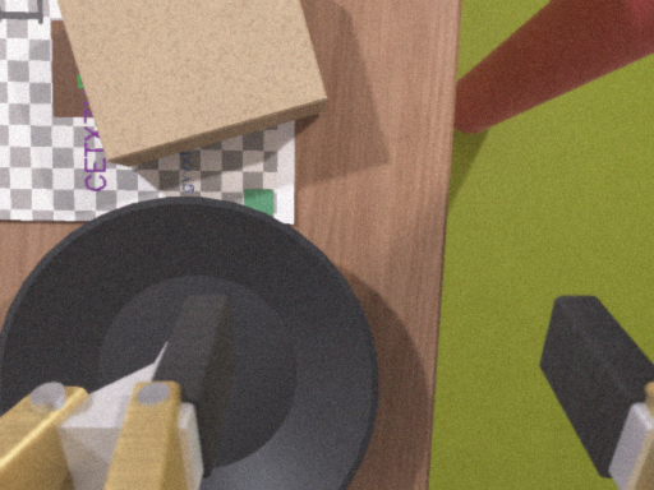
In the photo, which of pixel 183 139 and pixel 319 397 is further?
pixel 319 397

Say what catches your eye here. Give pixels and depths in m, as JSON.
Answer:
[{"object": "box", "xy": [190, 70], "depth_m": 0.208}, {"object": "plate", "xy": [279, 320], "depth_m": 0.239}]

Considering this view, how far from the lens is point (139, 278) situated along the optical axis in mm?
233

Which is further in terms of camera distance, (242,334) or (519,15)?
(519,15)

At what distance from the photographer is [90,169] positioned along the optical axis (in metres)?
0.236

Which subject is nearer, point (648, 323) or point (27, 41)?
point (27, 41)

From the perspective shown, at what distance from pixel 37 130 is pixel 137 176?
47mm

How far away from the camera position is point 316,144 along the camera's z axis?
24.0 centimetres

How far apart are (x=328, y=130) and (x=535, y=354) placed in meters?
0.787

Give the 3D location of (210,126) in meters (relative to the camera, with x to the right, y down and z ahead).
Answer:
(-0.046, -0.046, 0.210)

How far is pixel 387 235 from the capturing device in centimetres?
24.4

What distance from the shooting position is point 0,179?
235 mm

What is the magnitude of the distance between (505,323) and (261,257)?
2.483ft

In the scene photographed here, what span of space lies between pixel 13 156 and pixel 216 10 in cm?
11.1

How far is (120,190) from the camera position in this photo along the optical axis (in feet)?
0.777

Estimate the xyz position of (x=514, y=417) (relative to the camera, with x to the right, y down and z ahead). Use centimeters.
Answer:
(31.9, 29.5, 90.9)

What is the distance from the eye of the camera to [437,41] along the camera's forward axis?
239mm

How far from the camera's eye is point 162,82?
0.683 feet
